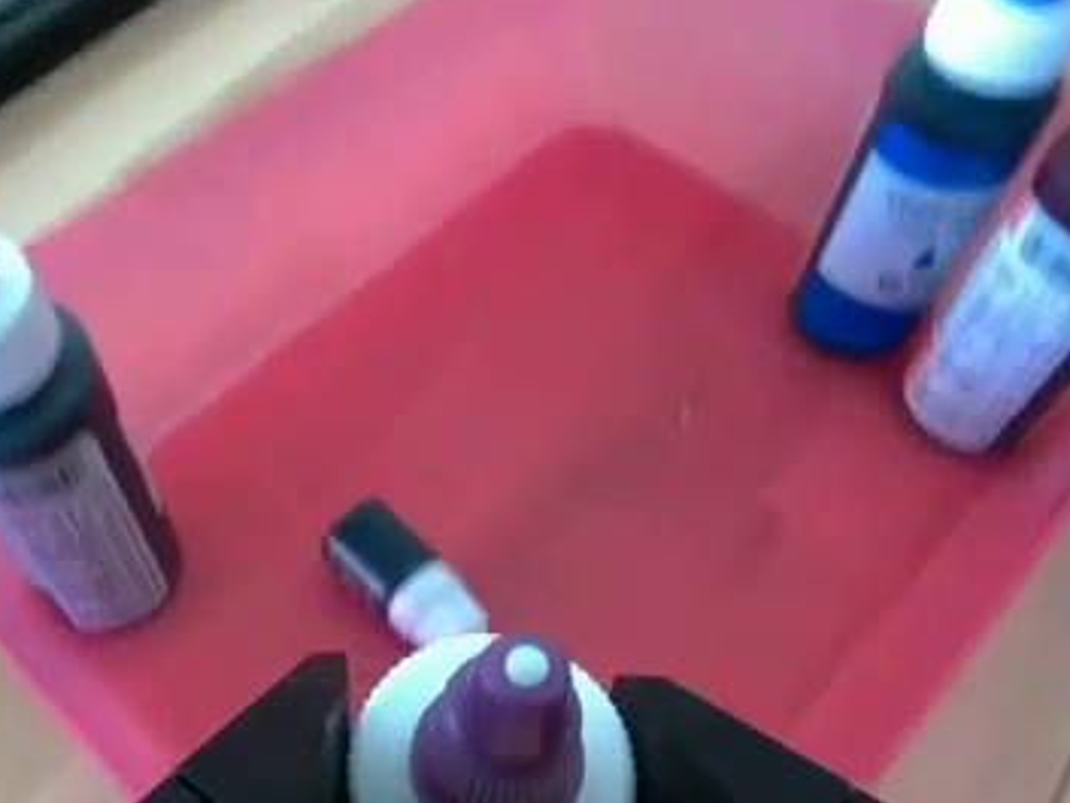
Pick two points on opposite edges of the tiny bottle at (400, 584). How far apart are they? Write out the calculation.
Real size ≈ 1.9 cm
Opposite edges: (376, 607), (436, 551)
Size in the image = √((436 − 376)² + (607 − 551)²) = 82 px
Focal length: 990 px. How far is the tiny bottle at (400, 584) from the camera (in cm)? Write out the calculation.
Depth = focal length × real size ÷ size in the image = 990 × 1.9 ÷ 82 = 22.9 cm
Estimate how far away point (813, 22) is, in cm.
26.4
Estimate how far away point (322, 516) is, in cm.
25.9
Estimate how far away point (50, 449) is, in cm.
17.3
